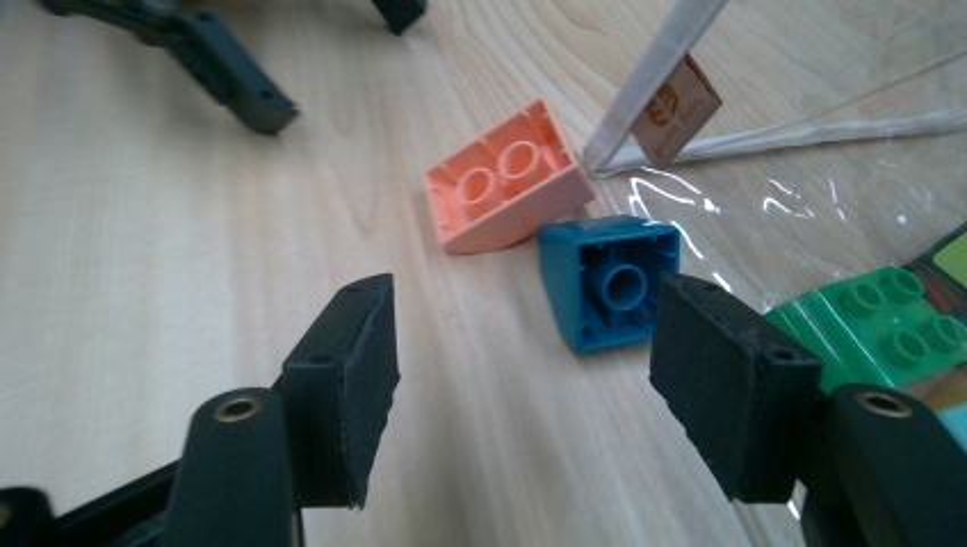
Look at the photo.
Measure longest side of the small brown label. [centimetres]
2.8

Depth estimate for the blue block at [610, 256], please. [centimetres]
14.0

